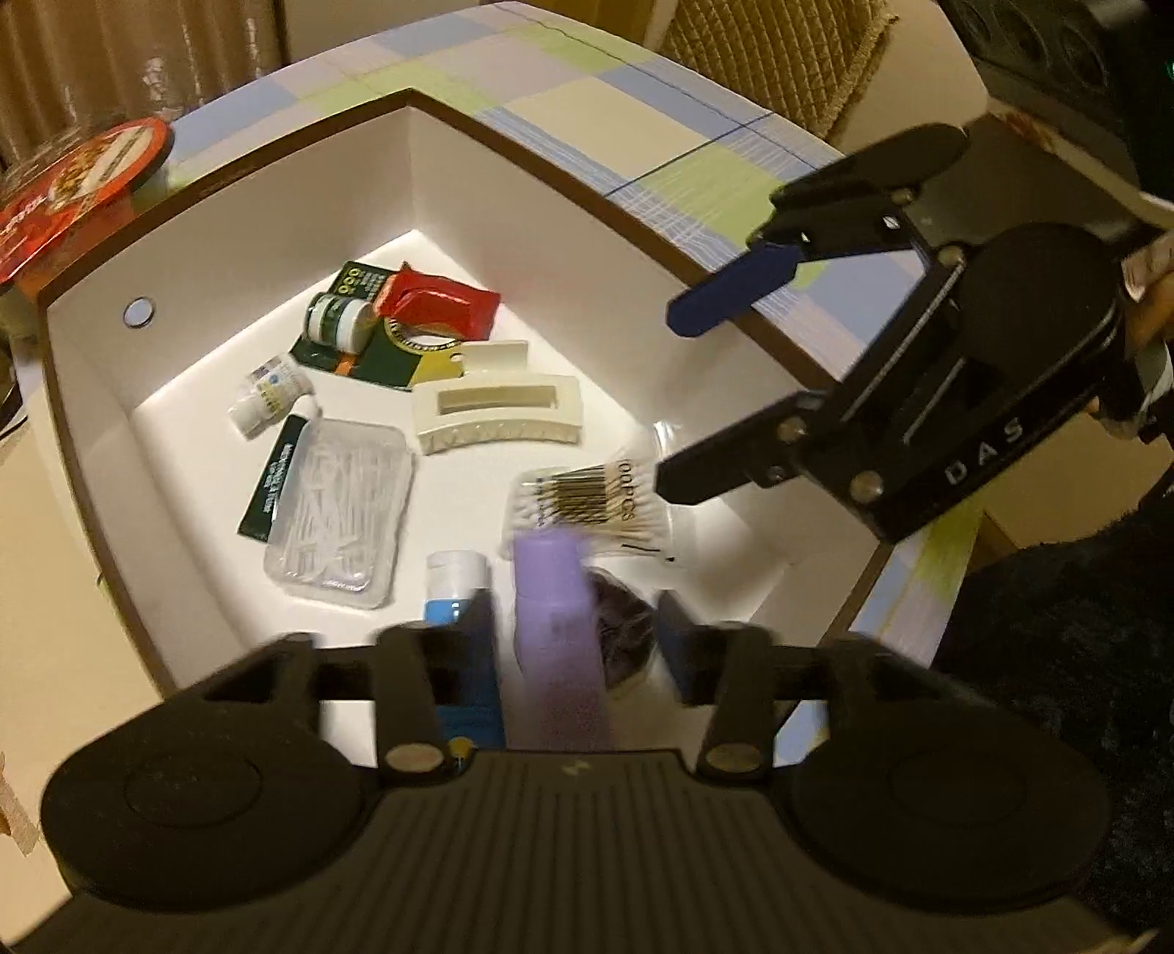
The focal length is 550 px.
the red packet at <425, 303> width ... 3.3 cm.
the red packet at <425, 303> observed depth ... 29.1 cm.
